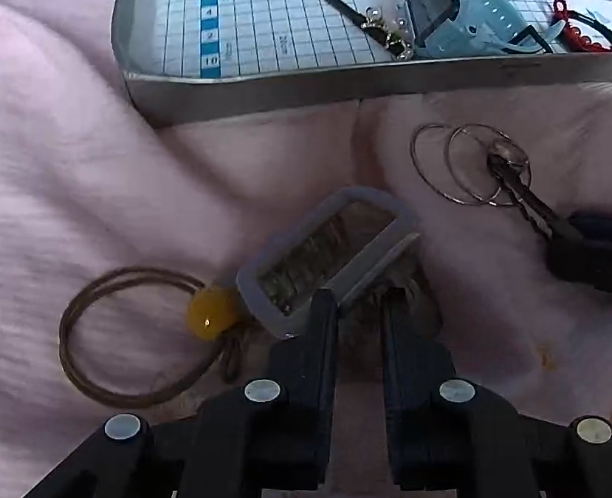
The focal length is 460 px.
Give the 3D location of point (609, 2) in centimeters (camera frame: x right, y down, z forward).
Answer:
(22.4, -17.8, 24.4)

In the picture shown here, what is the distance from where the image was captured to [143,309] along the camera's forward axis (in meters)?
0.149

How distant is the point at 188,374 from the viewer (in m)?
0.136

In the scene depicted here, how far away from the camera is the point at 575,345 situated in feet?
0.432

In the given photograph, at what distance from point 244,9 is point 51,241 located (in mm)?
159

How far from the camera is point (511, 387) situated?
0.126m

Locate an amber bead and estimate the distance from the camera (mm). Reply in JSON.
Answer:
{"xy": [209, 319], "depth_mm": 140}

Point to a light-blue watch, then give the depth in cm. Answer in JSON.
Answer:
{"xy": [455, 9], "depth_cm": 16.0}

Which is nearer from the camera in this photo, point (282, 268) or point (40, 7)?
point (282, 268)

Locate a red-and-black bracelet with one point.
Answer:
(585, 31)

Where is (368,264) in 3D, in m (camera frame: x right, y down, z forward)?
(0.018, 0.004, 0.131)

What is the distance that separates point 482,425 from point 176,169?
0.482 ft

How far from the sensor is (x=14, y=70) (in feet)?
0.612

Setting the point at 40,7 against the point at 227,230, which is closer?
the point at 227,230

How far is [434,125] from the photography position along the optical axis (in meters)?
0.192

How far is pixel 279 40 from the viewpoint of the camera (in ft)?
0.703

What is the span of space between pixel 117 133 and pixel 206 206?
0.176 feet

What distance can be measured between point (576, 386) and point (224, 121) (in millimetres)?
172

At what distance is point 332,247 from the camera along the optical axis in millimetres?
143

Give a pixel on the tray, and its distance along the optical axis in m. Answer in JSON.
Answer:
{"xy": [389, 83], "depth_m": 0.186}

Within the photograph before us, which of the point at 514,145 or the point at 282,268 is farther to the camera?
the point at 514,145

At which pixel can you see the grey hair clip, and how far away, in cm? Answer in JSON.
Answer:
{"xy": [329, 261], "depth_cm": 13.9}
